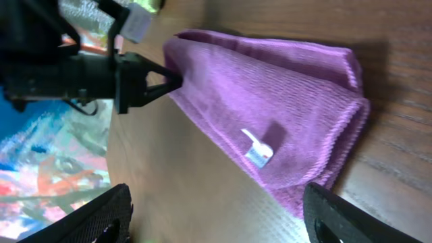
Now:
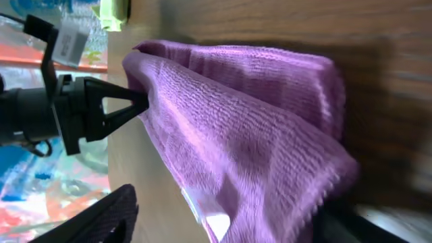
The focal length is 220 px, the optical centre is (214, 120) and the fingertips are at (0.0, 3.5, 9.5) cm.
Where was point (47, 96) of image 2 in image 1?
[108, 63]
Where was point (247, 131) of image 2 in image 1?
[297, 92]
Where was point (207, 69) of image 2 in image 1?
[255, 56]
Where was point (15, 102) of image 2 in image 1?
[82, 65]
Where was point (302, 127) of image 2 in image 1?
[336, 86]
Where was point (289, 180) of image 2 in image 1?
[328, 114]
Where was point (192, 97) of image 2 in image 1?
[250, 72]
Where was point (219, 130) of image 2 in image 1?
[275, 92]
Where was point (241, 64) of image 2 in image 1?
[286, 53]
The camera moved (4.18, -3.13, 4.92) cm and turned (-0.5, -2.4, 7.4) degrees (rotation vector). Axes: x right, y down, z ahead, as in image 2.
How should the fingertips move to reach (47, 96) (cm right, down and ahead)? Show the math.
Match in image 1: (108, 63)
Lens distortion: small
Corrected for the turn = (108, 63) rotated by (0.5, 2.4, -7.4) degrees = (113, 75)
Parallax in x = 113 - 47 = 66 px
Pixels from centre = 113 - 214 = -101 px
Depth = (focal length * move right - pixels from centre * move ahead) / parallax = (220 * 4.18 - (-101) * 4.92) / 66 = (919.6 - (-496.92)) / 66 = 1416.52 / 66 = 21.5 cm
Right of the camera: about -16.5 cm
Down from the camera: about -2.4 cm
From the fingertips = (right, down, depth) - fingertips = (-16.5, -2.4, 21.5) - (0.0, 3.5, 9.5) = (-16.5, -5.9, 12.0) cm
Between the fingers? no
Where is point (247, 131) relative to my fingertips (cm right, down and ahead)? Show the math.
Match in image 1: (297, 92)
Lens distortion: small
Corrected for the turn = (297, 92) rotated by (0.5, 2.4, -7.4) degrees = (303, 78)
Parallax in x = 303 - 247 = 56 px
Pixels from centre = 303 - 214 = 89 px
Depth = (focal length * move right - pixels from centre * move ahead) / parallax = (220 * 4.18 - 89 * 4.92) / 56 = (919.6 - 437.88) / 56 = 481.72 / 56 = 8.6 cm
Right of the camera = (x - centre x) * depth / focal length = (247 - 214) * 8.6 / 220 = 1.3 cm
Down from the camera = (y - centre y) * depth / focal length = (131 - 120) * 8.6 / 220 = 0.4 cm
From the fingertips = (right, down, depth) - fingertips = (1.3, 0.4, 8.6) - (0.0, 3.5, 9.5) = (1.3, -3.1, -0.9) cm
Between the fingers? no
